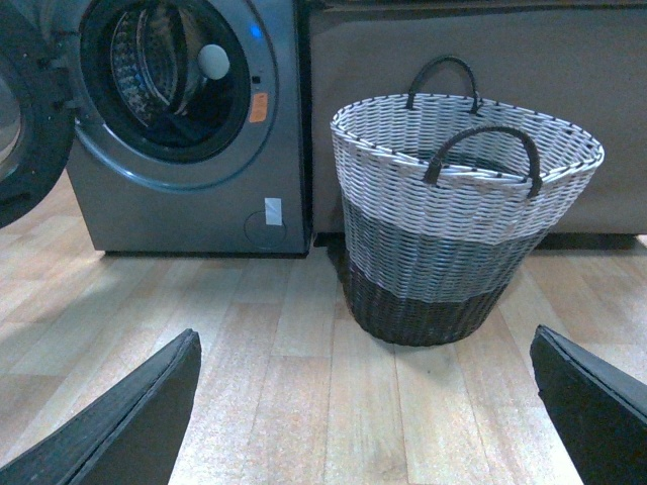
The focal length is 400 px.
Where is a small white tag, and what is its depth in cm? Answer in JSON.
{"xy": [273, 204], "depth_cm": 94.9}
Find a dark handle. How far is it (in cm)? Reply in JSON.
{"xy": [432, 172], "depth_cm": 54.4}
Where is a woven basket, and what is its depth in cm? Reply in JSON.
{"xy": [441, 229], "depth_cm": 60.7}
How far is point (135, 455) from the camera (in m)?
0.076
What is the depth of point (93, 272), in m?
1.045
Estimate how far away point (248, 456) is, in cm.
60.2
